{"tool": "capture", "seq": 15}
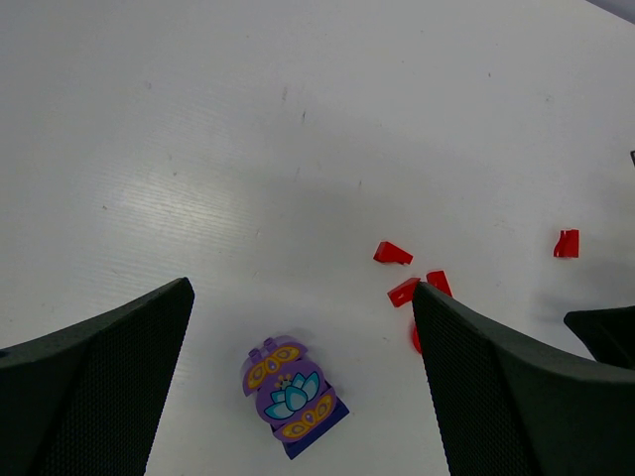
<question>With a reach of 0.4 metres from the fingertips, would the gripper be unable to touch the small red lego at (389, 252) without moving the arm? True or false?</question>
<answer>false</answer>
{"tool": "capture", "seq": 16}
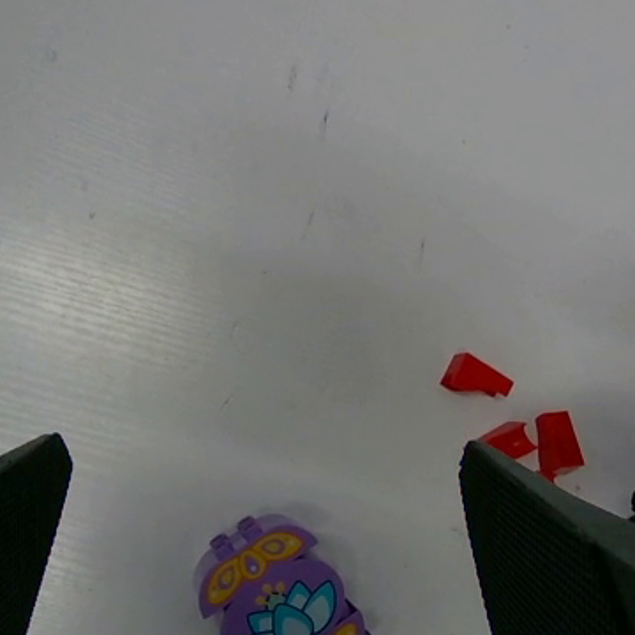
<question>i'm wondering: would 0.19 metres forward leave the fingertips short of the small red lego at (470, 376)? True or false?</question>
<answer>false</answer>
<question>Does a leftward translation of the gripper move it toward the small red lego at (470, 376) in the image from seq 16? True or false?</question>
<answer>false</answer>
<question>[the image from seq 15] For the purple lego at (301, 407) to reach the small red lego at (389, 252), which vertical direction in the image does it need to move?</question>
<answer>up</answer>
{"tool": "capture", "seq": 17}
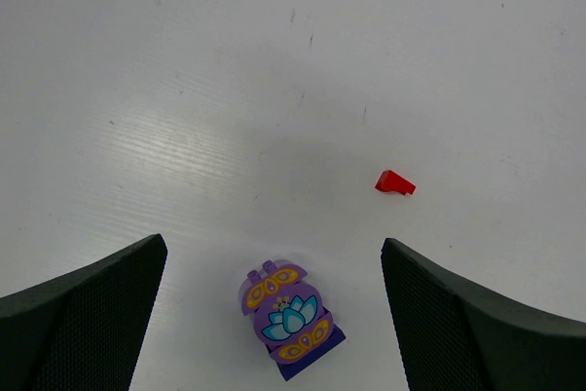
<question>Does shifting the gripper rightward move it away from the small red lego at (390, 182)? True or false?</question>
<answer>false</answer>
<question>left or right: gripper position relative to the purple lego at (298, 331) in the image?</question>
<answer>left</answer>
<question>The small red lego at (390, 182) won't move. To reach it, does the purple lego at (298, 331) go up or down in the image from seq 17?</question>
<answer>up</answer>
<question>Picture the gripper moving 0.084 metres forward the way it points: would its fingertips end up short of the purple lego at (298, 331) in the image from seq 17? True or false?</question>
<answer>false</answer>
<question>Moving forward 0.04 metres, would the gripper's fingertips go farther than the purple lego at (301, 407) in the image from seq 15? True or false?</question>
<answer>true</answer>
